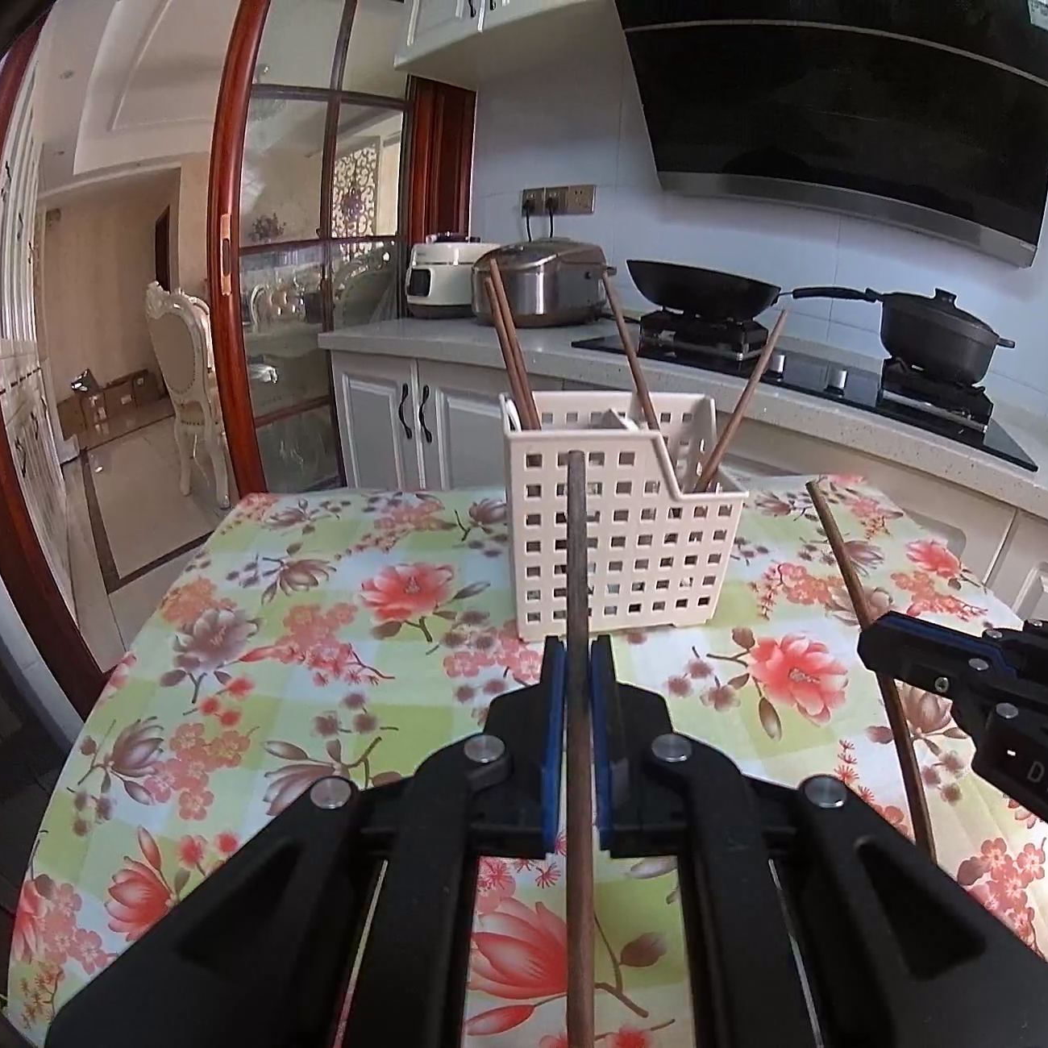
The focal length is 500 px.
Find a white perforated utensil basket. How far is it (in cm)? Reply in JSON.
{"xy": [659, 540], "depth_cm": 30.2}
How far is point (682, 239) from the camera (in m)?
1.108
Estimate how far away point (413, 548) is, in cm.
42.3
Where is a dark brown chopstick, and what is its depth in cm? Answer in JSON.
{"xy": [627, 343], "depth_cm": 32.4}
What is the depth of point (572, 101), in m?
1.055
